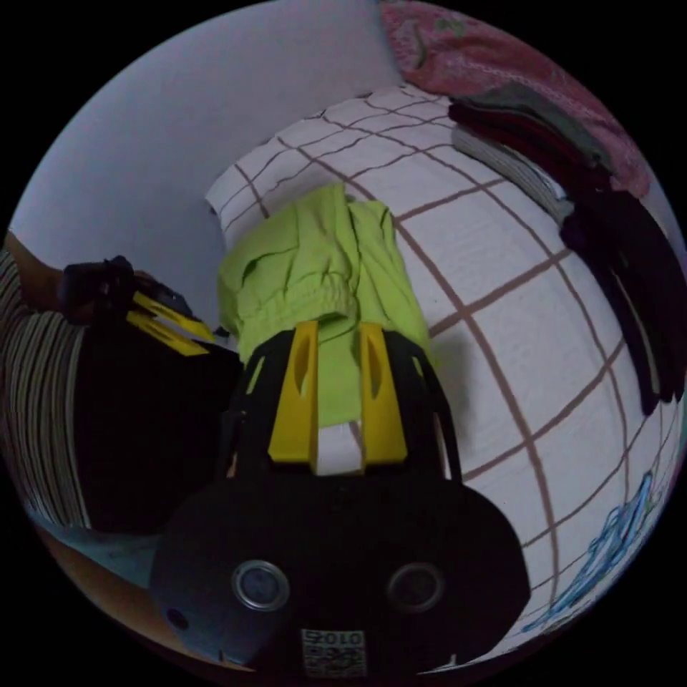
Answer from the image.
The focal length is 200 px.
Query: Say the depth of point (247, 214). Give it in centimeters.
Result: 36.1 cm
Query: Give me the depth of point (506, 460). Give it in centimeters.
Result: 14.0 cm
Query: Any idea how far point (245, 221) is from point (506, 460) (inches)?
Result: 22.9 in
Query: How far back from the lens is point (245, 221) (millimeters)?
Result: 357 mm
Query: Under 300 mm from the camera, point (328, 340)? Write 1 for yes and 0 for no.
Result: 1
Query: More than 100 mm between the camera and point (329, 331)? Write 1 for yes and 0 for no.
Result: 1
